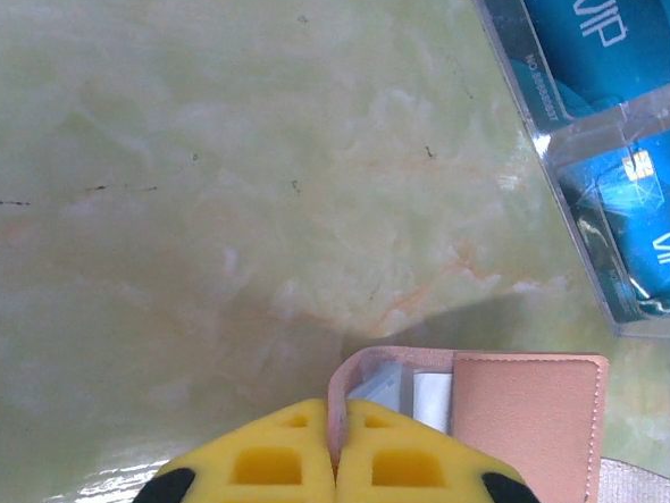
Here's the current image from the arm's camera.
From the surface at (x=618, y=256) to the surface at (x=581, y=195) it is 3 centimetres.
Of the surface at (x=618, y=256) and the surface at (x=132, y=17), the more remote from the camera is the surface at (x=618, y=256).
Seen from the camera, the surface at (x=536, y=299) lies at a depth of 19 centimetres.
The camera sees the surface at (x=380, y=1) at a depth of 14 centimetres.
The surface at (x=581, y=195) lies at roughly 19 centimetres from the camera.
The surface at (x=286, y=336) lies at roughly 13 centimetres from the camera.
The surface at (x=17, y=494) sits 10 centimetres from the camera.
